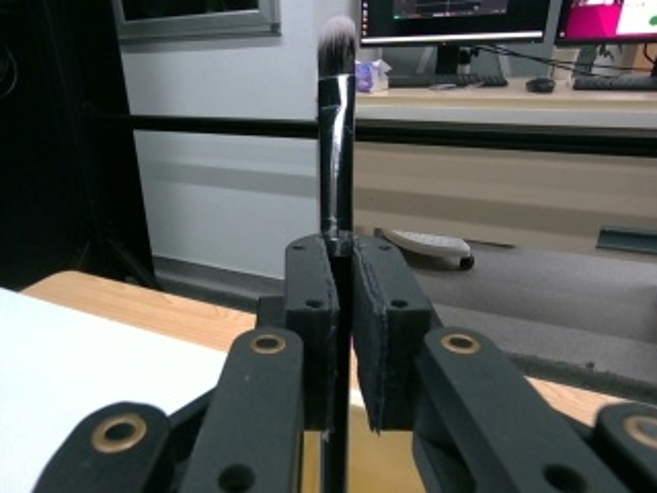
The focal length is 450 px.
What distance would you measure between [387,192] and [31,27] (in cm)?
115.4

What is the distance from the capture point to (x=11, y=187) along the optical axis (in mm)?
1304

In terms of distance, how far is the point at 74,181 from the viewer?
141.1 centimetres

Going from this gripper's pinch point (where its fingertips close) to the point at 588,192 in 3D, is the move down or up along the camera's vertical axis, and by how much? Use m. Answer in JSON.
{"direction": "up", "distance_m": 0.147}

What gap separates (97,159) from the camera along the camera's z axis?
1.44 m

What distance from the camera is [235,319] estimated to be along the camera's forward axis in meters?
0.51

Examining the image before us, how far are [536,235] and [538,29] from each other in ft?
2.12

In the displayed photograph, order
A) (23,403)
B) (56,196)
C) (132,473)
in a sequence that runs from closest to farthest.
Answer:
(132,473) → (23,403) → (56,196)

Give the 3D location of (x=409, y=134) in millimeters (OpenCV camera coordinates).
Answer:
(177, -247, 995)

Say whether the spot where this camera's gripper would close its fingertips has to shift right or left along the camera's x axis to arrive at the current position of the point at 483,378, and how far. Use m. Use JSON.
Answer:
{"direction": "right", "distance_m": 0.019}

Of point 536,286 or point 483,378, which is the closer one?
point 483,378

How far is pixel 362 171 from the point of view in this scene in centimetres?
142.0

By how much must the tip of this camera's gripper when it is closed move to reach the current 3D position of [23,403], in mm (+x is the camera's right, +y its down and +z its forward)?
(-263, 128, 251)

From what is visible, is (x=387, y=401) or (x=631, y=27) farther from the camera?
(x=631, y=27)

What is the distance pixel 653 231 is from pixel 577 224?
16.6cm

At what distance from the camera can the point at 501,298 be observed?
66.40 inches

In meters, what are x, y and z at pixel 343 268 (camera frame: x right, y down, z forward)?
(0.003, 0.005, 0.099)

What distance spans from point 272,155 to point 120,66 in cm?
56.0

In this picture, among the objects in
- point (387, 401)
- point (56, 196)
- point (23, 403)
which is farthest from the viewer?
point (56, 196)

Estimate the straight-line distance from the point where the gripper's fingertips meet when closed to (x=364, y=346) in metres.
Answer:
0.03

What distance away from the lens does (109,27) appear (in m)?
1.34

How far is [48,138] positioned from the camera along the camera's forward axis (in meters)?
1.36

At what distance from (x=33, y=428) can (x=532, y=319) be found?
1536mm

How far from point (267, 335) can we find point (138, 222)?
1.72m

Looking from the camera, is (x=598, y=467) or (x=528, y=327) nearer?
(x=598, y=467)

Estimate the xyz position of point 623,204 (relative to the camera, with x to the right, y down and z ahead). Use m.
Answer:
(0.745, -0.107, 1.172)

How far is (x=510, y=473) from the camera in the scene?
0.05 metres
